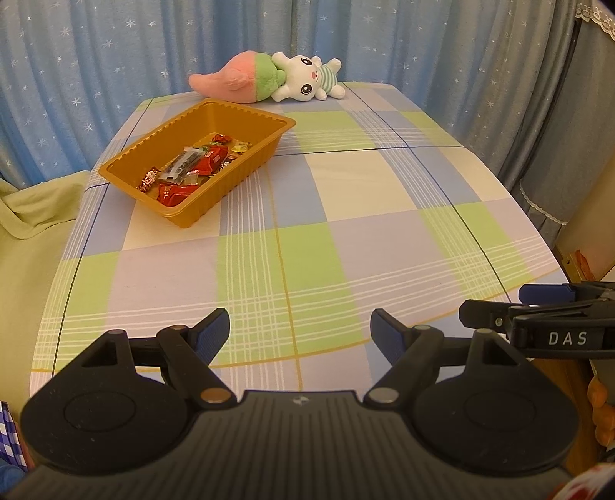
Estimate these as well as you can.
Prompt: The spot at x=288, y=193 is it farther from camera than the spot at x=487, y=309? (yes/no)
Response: yes

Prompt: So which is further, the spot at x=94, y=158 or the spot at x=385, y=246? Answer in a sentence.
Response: The spot at x=94, y=158 is deeper.

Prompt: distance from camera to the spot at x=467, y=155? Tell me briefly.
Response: Roughly 0.532 metres from the viewpoint.

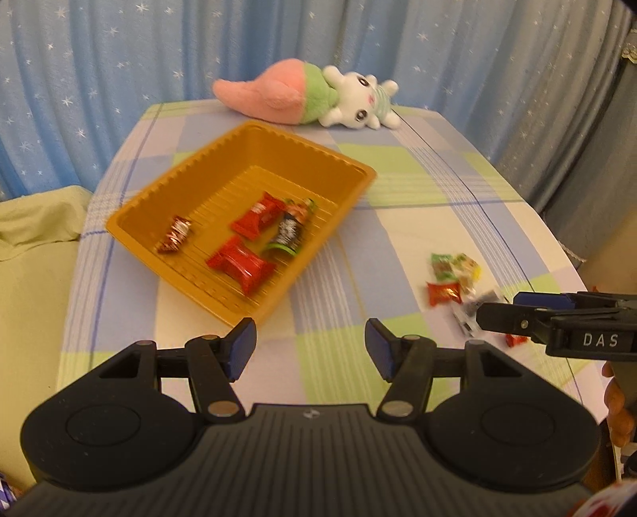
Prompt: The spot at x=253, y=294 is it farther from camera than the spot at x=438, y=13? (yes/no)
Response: no

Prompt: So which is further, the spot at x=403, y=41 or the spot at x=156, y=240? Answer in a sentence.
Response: The spot at x=403, y=41 is deeper.

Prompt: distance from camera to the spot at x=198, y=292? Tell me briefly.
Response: Roughly 0.234 metres from the viewpoint.

